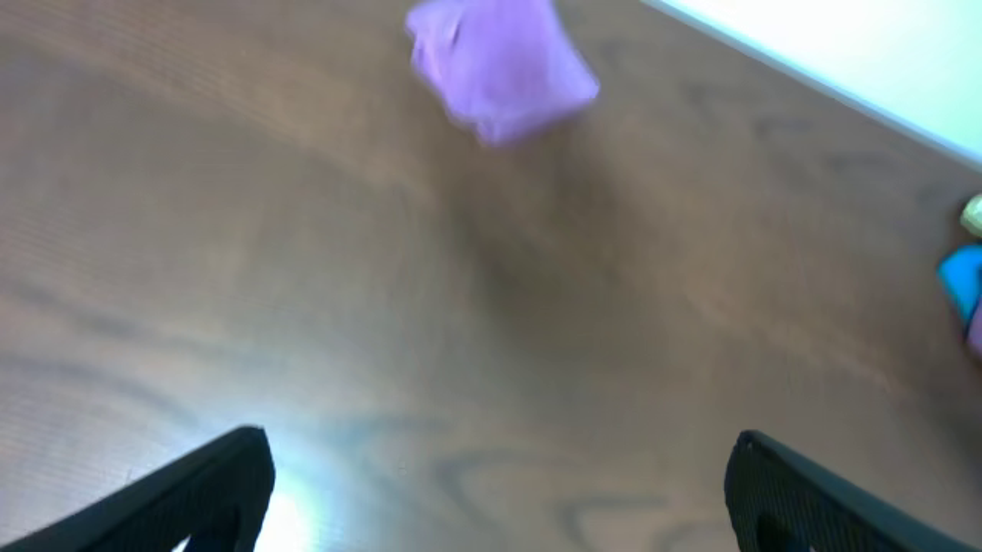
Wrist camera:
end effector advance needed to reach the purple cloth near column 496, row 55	44.4 centimeters
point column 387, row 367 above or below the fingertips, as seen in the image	above
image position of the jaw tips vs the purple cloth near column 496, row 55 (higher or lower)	lower
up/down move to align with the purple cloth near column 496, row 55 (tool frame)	up: 5.4 centimeters
